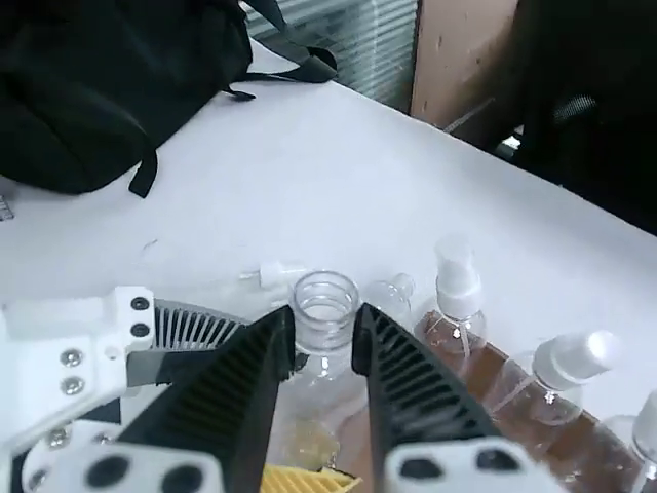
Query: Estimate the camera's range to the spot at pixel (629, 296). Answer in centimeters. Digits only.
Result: 35.9
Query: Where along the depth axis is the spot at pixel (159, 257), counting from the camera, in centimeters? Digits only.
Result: 39.6
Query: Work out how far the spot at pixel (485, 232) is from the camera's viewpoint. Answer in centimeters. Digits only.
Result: 40.6
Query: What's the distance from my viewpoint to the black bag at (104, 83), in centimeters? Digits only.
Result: 44.4
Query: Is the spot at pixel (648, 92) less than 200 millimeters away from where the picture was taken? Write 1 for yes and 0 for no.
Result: 0
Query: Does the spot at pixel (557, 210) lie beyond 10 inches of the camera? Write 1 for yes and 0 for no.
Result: 1
